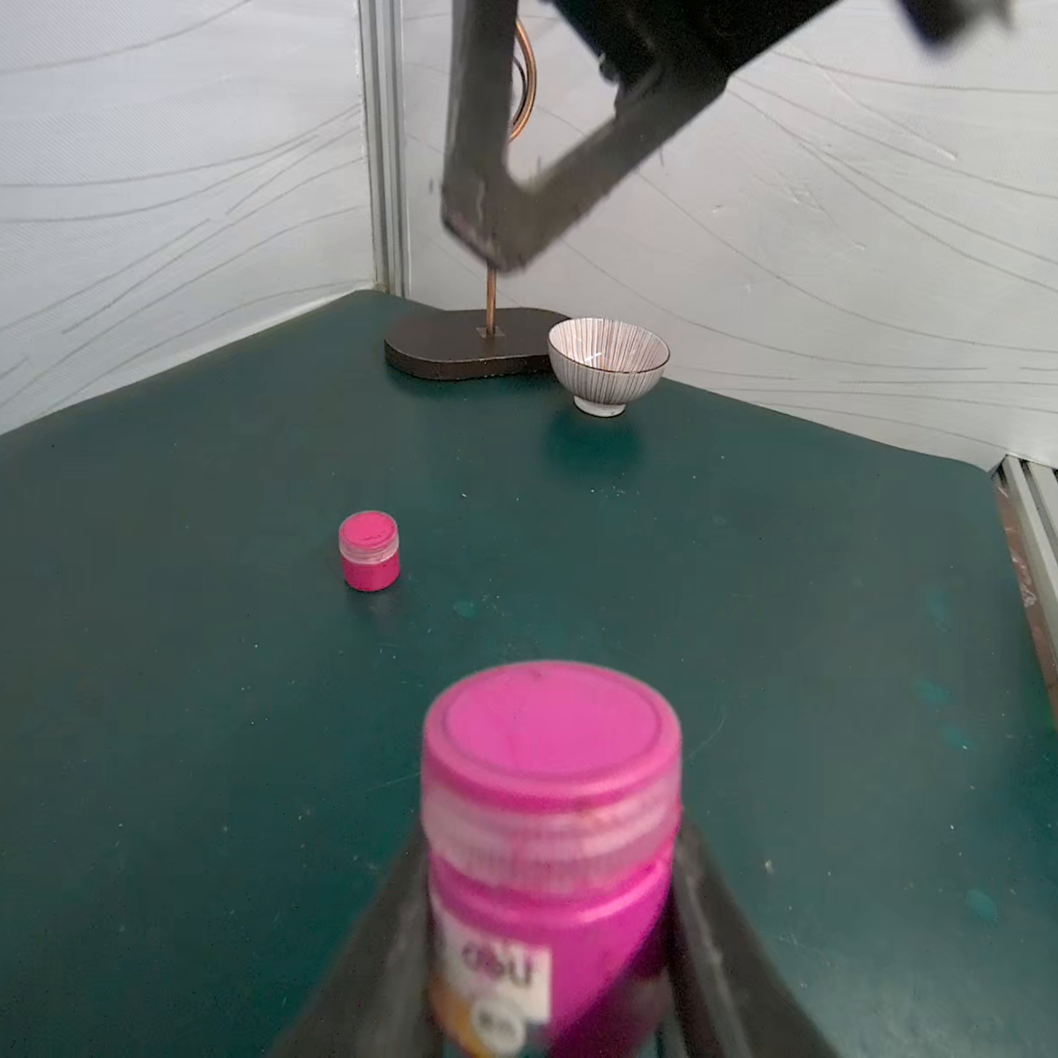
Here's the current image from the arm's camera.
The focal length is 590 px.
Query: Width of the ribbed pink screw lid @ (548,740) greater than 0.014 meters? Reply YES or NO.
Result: YES
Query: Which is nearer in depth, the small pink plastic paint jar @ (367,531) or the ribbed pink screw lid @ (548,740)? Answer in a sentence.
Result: Comparing how far the small pink plastic paint jar @ (367,531) and the ribbed pink screw lid @ (548,740) are from the camera, the nearer is the ribbed pink screw lid.
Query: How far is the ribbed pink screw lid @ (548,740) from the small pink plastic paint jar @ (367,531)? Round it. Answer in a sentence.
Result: The 3D distance between the ribbed pink screw lid @ (548,740) and the small pink plastic paint jar @ (367,531) comes to 0.29 meters.
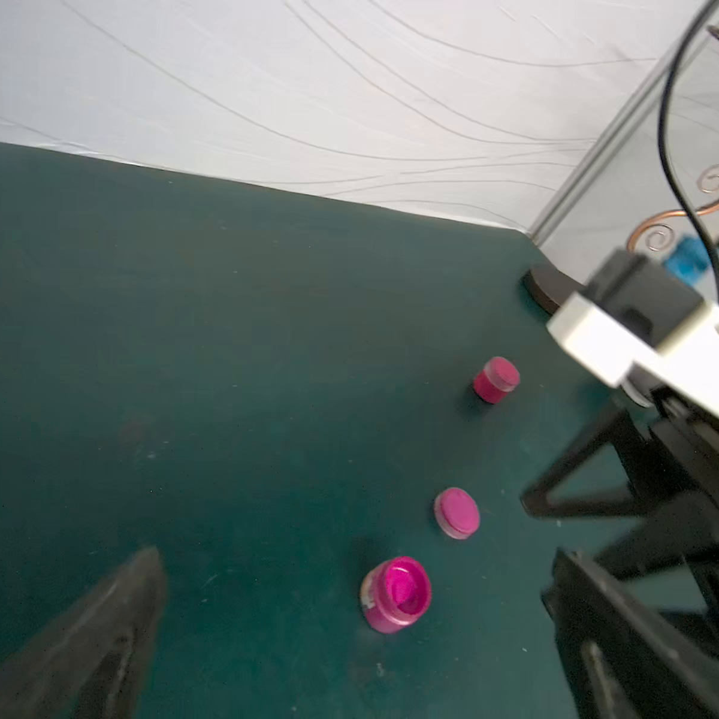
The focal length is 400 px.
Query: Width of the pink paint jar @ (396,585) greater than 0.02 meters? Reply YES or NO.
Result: YES
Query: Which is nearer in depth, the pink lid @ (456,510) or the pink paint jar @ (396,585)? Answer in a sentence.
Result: Comparing how far the pink lid @ (456,510) and the pink paint jar @ (396,585) are from the camera, the nearer is the pink paint jar.
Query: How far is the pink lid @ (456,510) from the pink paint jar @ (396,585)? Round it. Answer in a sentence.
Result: The 3D distance between the pink lid @ (456,510) and the pink paint jar @ (396,585) comes to 0.09 meters.
